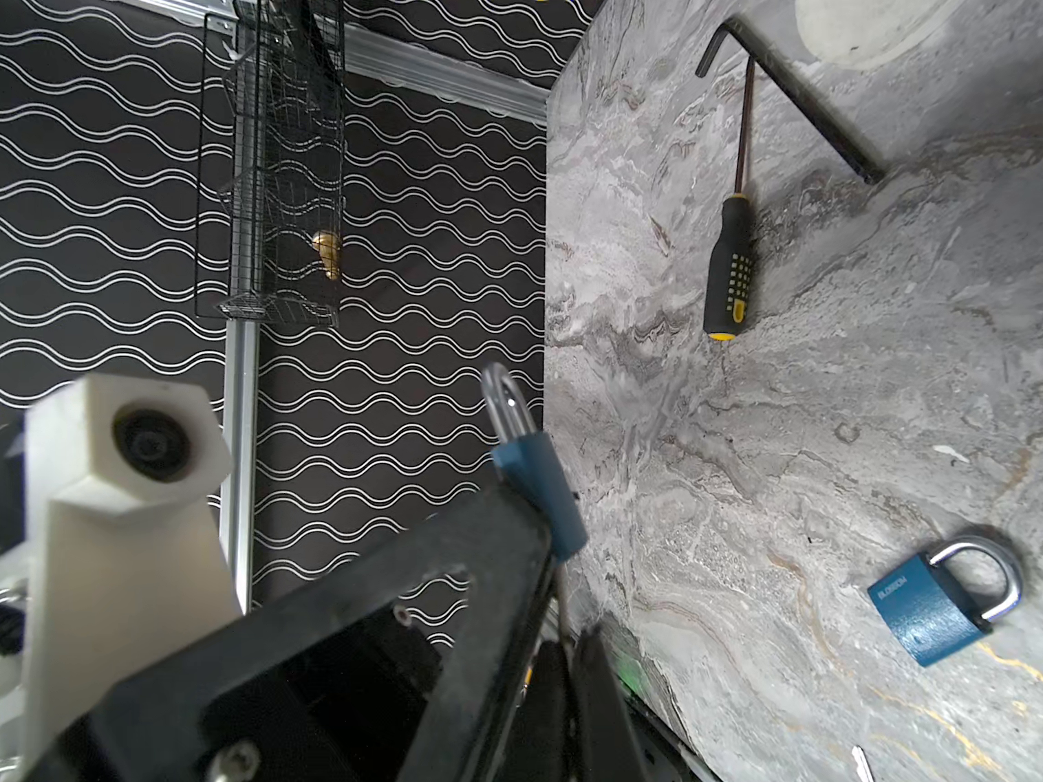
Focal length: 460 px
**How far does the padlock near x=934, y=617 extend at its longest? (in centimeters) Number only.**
6.1

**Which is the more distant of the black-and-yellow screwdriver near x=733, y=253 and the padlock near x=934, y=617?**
black-and-yellow screwdriver

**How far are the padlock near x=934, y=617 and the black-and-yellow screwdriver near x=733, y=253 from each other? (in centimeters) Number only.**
22.3

